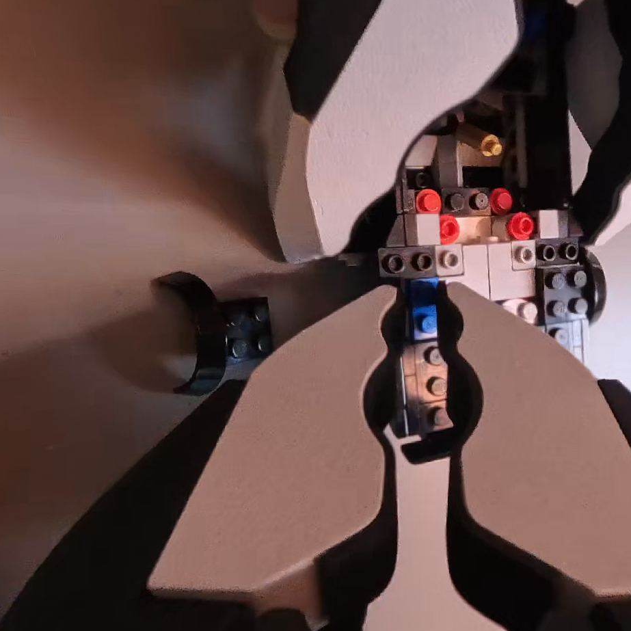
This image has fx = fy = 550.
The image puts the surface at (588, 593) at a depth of 2 in.
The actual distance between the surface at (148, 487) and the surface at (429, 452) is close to 3 in.
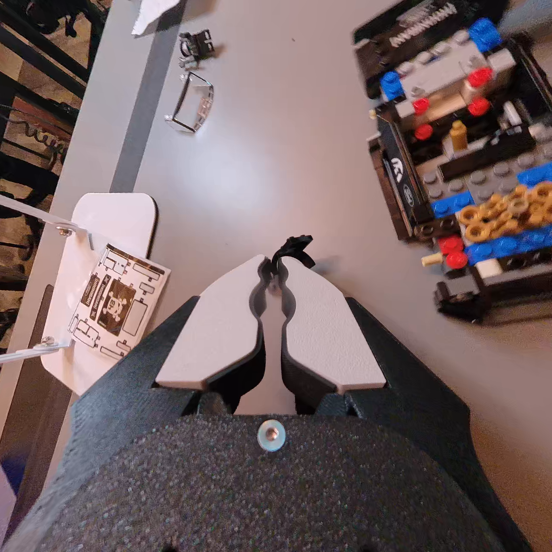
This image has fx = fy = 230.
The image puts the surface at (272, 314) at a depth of 7 in.
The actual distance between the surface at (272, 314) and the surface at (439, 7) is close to 7 in.
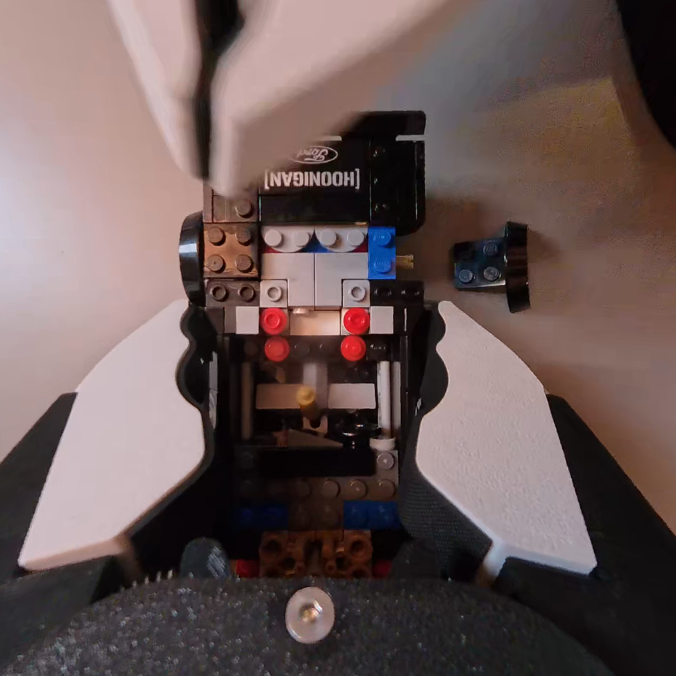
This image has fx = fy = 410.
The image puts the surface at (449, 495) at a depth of 3 in.
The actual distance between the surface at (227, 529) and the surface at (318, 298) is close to 3 in.
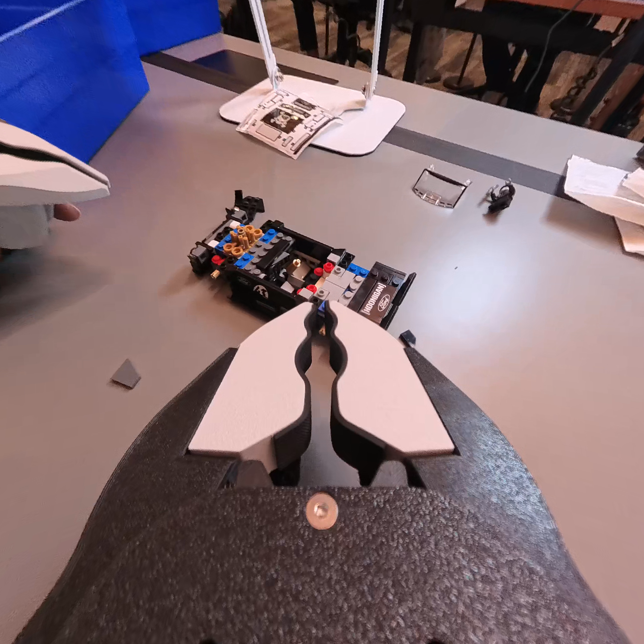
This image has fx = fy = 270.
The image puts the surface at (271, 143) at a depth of 13 in.
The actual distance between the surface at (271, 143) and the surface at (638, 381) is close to 16 in.
